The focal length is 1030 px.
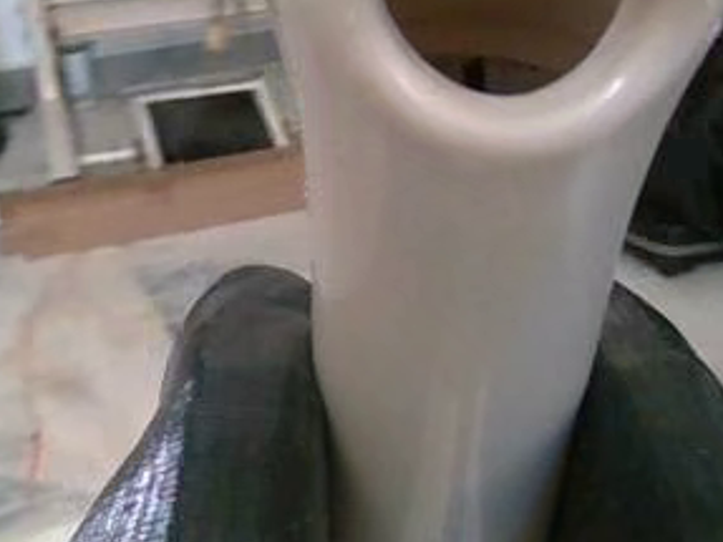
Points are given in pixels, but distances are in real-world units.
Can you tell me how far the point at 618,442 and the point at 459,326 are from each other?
0.018 m

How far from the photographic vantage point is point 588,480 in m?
0.078

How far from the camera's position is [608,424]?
7.7 cm

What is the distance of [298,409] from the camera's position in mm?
75

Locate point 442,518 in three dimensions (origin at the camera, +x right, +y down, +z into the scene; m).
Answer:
(0.006, 0.019, 0.078)

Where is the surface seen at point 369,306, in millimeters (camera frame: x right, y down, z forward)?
(1, 2, 68)

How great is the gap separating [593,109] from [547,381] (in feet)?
0.069

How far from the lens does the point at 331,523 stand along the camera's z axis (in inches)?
3.32

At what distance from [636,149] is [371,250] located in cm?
1.8

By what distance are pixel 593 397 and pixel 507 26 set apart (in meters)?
0.030

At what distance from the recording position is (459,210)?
6.1 centimetres

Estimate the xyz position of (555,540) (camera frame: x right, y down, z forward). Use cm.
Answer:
(1.6, 2.3, 8.6)

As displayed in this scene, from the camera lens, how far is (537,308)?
6.6 centimetres

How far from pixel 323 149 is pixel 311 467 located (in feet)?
0.076

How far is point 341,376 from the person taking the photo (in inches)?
2.90

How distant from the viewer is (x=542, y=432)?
0.075m

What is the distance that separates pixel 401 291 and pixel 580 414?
0.023 meters

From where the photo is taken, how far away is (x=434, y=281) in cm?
6.5

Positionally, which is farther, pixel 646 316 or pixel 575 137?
pixel 646 316
